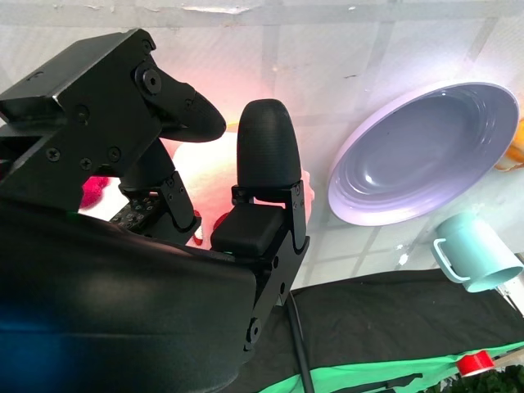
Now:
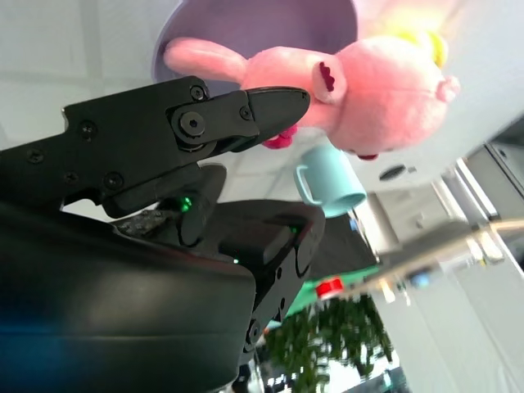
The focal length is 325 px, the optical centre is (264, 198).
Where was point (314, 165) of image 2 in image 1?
[455, 239]
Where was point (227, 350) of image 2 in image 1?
on the gripper
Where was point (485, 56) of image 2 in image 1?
out of view
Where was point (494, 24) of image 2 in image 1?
out of view
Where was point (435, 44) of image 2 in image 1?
out of view
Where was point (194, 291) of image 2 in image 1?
on the gripper
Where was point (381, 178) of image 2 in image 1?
out of view
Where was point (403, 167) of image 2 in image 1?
out of view
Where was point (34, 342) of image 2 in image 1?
on the gripper
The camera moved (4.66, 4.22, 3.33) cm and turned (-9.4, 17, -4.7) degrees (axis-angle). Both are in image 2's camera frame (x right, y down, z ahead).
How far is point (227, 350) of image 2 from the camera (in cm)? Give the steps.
Match in image 1: it moves with the camera, so can't triangulate
Estimated depth ≈ 7.9 cm
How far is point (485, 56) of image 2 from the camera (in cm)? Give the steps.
Match in image 1: out of view, so can't triangulate
Estimated depth ≈ 44.2 cm
